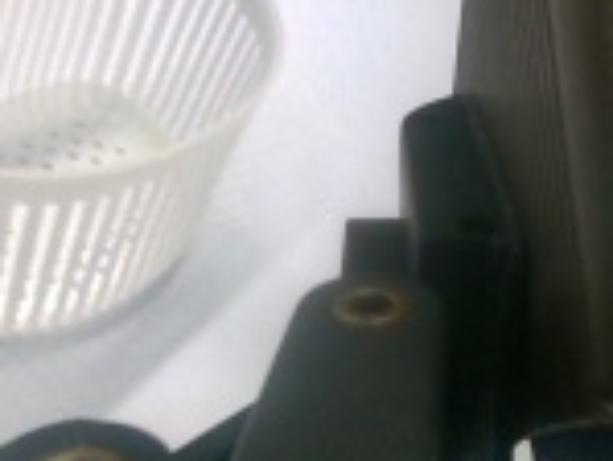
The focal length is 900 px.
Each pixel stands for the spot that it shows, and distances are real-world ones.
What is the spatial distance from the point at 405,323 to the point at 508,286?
1.4 cm

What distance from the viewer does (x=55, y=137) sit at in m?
0.35

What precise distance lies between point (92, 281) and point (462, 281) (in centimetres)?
20.9

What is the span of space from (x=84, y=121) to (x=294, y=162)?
0.287ft

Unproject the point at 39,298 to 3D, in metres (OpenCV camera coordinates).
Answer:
(-0.078, 0.020, 0.277)

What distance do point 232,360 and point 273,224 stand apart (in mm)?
68

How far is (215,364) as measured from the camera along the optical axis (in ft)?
1.05

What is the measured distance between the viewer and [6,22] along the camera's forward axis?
30.7cm

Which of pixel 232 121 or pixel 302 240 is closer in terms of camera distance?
pixel 232 121

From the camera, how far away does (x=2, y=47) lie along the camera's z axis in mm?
316

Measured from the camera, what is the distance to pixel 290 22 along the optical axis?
0.45 metres

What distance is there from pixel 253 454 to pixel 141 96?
310mm

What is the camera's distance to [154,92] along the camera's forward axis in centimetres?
35.7

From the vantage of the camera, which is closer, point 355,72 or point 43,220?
point 43,220

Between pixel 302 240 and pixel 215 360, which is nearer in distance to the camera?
pixel 215 360

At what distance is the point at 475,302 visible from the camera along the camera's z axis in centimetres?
8.8

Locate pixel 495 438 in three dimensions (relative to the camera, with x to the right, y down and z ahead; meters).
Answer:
(0.019, 0.021, 0.089)

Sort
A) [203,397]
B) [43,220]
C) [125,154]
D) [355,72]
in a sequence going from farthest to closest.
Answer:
[355,72] → [125,154] → [203,397] → [43,220]

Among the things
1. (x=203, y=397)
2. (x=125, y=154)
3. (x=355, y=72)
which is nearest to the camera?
(x=203, y=397)

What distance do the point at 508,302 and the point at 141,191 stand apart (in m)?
0.18

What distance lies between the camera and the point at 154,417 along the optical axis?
30.0cm

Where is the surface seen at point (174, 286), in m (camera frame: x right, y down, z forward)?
(-0.046, 0.020, 0.334)

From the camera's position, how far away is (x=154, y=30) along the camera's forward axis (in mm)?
337
